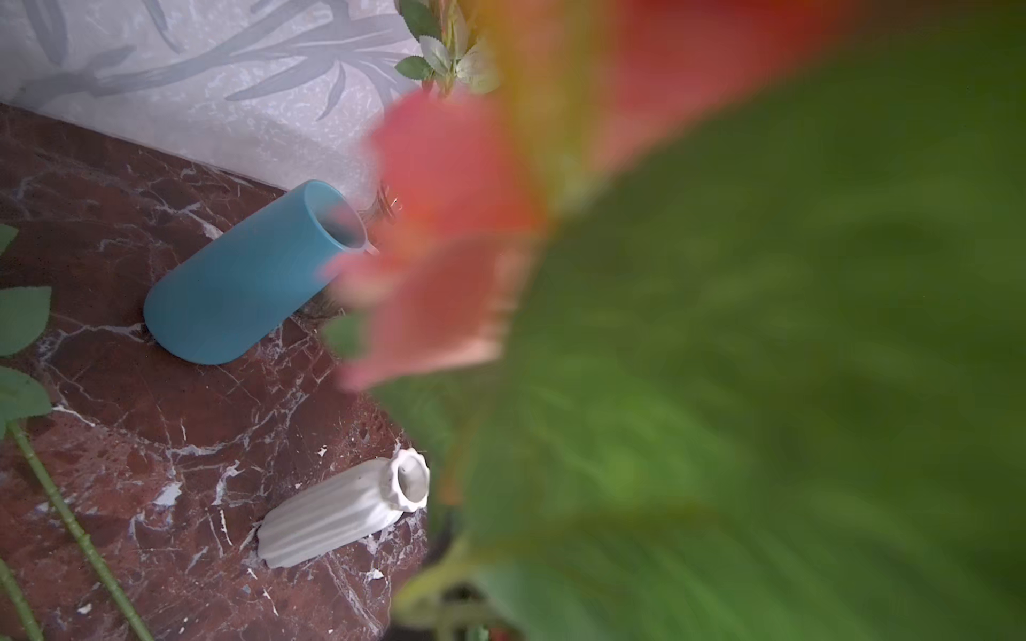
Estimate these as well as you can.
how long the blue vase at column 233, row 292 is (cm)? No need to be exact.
22 cm
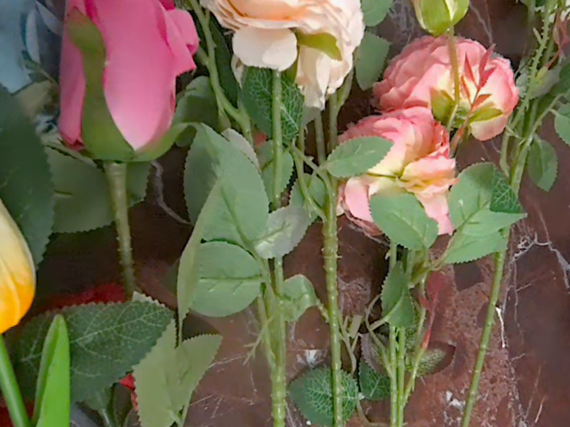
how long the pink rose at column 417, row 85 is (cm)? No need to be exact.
7 cm
